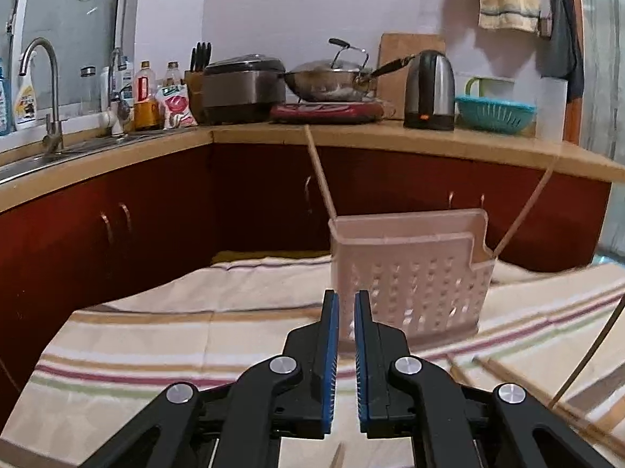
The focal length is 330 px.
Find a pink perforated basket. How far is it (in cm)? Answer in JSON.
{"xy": [426, 266], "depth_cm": 31.3}
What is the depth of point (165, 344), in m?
0.334
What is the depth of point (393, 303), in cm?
32.6
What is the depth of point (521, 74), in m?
1.042
